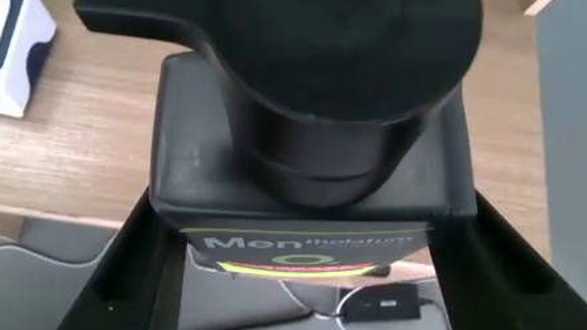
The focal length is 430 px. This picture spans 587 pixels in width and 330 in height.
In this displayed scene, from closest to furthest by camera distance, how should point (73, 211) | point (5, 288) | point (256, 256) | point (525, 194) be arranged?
point (256, 256)
point (73, 211)
point (525, 194)
point (5, 288)

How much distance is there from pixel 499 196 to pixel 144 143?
396 millimetres

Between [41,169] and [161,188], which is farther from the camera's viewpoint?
[41,169]

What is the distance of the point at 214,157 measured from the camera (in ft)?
0.29

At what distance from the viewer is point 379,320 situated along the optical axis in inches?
43.91

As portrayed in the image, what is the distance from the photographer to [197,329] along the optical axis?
103.5cm

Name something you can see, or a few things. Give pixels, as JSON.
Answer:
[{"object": "black plastic bottle", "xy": [314, 85]}]

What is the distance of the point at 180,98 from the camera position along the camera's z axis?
0.09m

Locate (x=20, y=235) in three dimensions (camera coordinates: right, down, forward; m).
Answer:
(-0.678, 0.175, 1.011)

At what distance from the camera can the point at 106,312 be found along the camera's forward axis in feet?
0.25

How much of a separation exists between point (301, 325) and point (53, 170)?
0.82 m

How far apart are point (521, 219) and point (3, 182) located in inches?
21.47

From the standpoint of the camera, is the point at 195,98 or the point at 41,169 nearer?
the point at 195,98

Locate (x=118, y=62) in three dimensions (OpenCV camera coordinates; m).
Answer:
(-0.190, -0.111, 0.459)

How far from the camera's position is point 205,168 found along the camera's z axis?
8.8 centimetres

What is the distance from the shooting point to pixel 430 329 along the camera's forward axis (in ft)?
3.75

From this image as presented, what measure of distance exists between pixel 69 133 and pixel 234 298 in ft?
2.45

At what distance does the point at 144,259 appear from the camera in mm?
89
